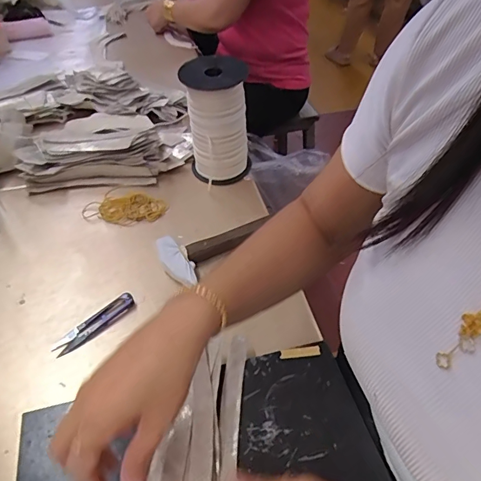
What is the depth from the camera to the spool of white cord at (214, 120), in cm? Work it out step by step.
Edges: (211, 55), (216, 185)
Physical size parallel to the image plane ≈ 19.6 cm
Size in pixels = sqrt((216 - 211)^2 + (185 - 55)^2) = 130 px
Focal length ≈ 430 px
Distance from the camera = focal length * physical size / size in pixels = 430 * 19.6 / 130 = 64.8 cm
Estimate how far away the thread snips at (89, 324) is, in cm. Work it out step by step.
Edges: (52, 351), (131, 294)
Physical size parallel to the image plane ≈ 11.1 cm
Size in pixels = sqrt((131 - 52)^2 + (351 - 294)^2) = 97 px
Distance from the camera = focal length * physical size / size in pixels = 430 * 11.1 / 97 = 49.2 cm
